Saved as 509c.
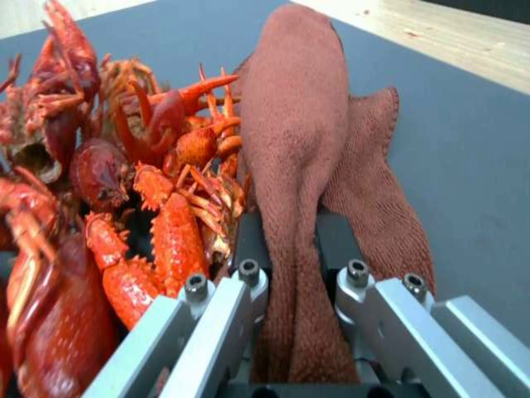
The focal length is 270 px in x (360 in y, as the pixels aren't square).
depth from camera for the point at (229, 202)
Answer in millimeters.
Somewhere near 146 millimeters.
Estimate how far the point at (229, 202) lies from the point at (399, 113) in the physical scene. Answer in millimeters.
Somewhere around 145 millimeters.
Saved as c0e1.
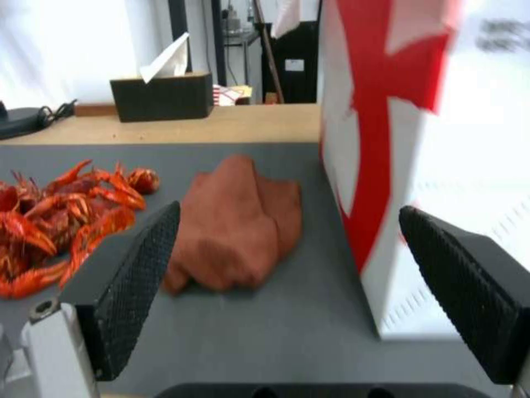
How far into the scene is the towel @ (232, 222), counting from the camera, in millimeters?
Estimated at 291 millimeters.
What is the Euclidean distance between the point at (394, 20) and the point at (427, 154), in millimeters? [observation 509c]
It comes to 217 millimeters.
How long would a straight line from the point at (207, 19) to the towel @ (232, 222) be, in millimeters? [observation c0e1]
Best guess: 1028 millimeters.
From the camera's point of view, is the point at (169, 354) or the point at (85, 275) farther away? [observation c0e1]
The point at (169, 354) sits farther back.
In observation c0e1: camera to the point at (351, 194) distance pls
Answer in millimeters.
The camera is 255 millimeters from the point at (351, 194).
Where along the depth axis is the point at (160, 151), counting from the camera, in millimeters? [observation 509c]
That's 163 millimeters.
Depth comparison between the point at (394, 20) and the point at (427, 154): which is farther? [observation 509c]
The point at (394, 20) is deeper.
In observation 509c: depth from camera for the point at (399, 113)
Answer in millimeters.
Its depth is about 204 millimeters.
